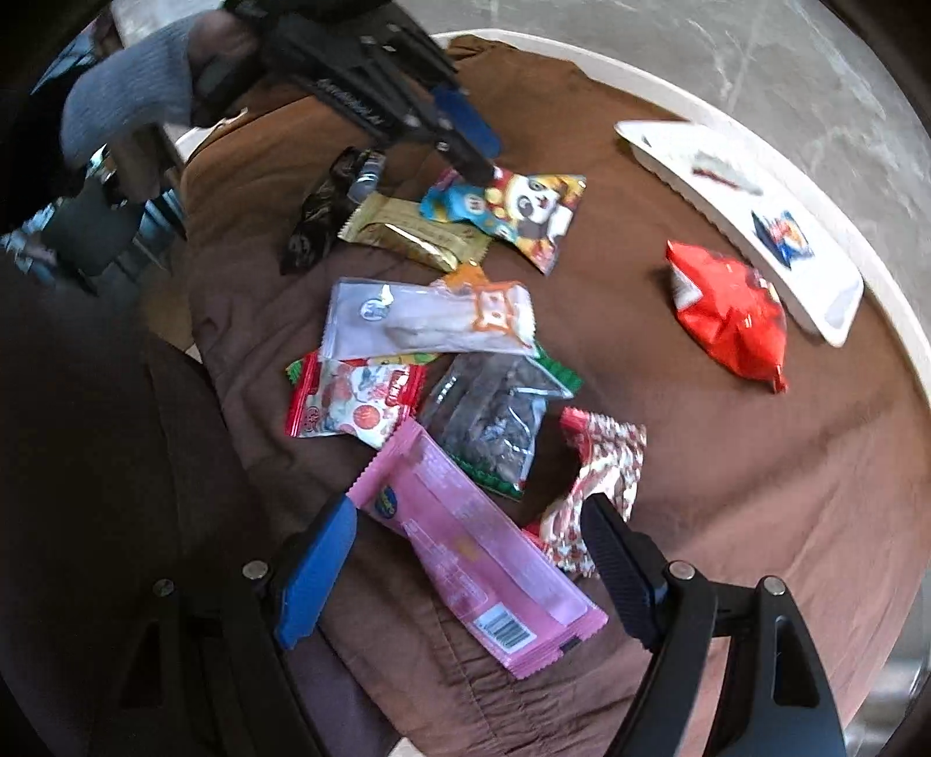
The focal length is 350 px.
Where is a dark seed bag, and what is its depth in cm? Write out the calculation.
Location: (495, 431)
Endpoints: (435, 386), (536, 438)
Apparent size = √((536 − 435)² + (438 − 386)²) = 114 px
Actual size ≈ 5.2 cm
Distance from the camera = focal length × actual size / apparent size = 350 × 5.2 / 114 = 16.0 cm
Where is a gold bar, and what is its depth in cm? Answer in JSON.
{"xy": [407, 232], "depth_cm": 20.0}
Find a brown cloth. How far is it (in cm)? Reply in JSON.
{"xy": [756, 495], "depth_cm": 14.5}
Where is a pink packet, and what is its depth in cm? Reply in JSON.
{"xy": [478, 559], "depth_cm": 12.3}
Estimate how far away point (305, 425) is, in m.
0.161
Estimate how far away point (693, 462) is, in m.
0.156
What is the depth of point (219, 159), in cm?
31.7
